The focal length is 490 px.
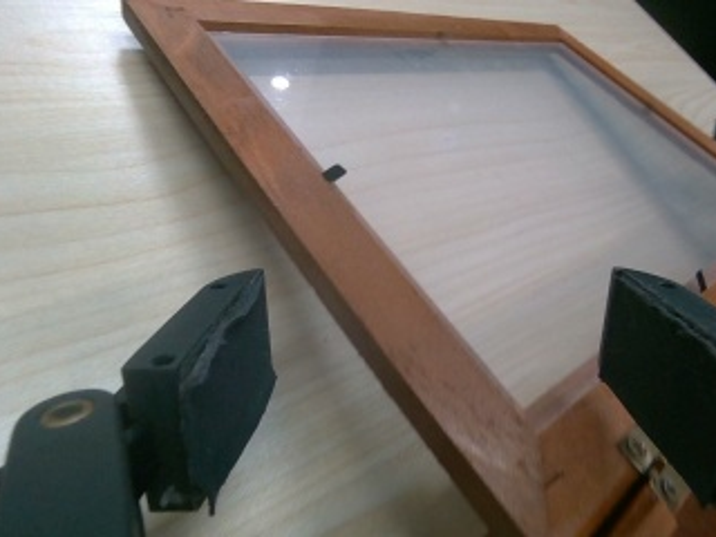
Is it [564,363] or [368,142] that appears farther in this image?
[368,142]

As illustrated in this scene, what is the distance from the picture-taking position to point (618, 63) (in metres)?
0.37

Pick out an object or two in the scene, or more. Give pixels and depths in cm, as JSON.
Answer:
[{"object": "hinge", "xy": [649, 464], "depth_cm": 8.8}]

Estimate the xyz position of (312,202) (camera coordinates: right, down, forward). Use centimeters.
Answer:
(-1.0, -1.5, 11.2)

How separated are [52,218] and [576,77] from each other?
0.943 feet

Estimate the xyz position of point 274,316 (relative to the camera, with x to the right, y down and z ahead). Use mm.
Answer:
(-23, 13, 137)

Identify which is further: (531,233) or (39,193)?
(531,233)

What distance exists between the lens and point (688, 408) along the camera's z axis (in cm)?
7.0

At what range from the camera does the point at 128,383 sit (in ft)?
0.21

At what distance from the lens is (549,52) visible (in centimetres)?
29.7

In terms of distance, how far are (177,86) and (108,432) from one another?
0.360 ft

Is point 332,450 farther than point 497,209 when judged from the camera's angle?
No

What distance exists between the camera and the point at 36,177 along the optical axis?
5.16 inches

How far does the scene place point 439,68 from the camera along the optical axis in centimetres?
23.3

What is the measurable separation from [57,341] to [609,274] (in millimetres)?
179

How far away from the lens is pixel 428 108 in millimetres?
211

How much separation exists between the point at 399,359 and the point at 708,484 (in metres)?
0.05

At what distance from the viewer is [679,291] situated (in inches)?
3.20
